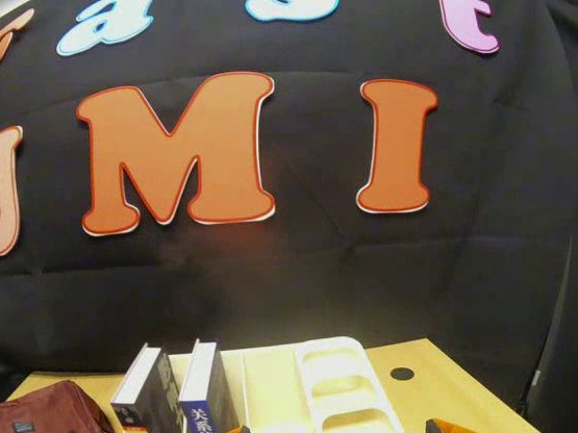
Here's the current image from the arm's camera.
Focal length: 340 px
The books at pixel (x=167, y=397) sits 14.2 inches from the camera.
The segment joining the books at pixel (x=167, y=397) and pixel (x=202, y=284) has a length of 12.4 inches.
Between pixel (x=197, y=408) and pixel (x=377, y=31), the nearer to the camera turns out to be pixel (x=197, y=408).
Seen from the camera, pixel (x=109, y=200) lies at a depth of 22.6 inches.
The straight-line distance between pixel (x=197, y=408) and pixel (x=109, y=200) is 18.1 inches.
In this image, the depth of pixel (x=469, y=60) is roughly 26.9 inches.
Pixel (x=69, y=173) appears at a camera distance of 21.7 inches.
